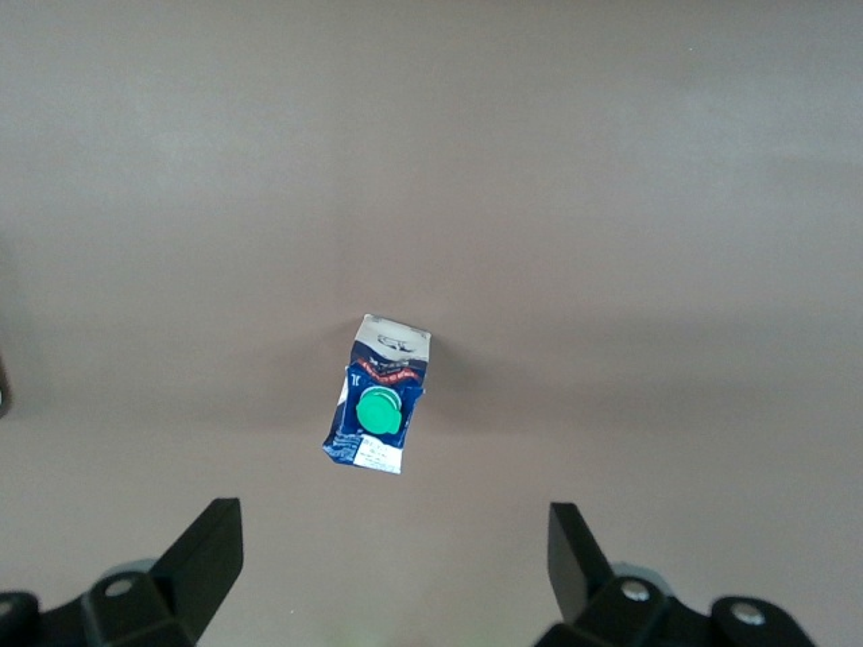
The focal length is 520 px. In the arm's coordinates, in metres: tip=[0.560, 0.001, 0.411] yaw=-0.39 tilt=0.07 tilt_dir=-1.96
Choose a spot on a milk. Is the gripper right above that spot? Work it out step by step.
Milk: at (378, 394)
Where the gripper would land: (420, 309)
Gap right in the image: about -0.029 m
Gap up in the image: about -0.032 m
Image right, in the arm's axes = (cos(yaw), sin(yaw)) = (cos(-0.39), sin(-0.39)) = (0.925, -0.380)
Image up, in the arm's axes = (-sin(yaw), cos(yaw)) = (0.380, 0.925)
Move = gap right * image right + gap up * image up = -0.029 * (0.925, -0.380) + (-0.032) * (0.380, 0.925) = (-0.039, -0.019) m
New position = tip + move = (0.560, 0.001) + (-0.039, -0.019) = (0.521, -0.018) m
Length of the move = sqrt((-0.039)^2 + (-0.019)^2) = 0.043 m
Lined up (within 0.02 m)? 0.043 >= 0.02, so no
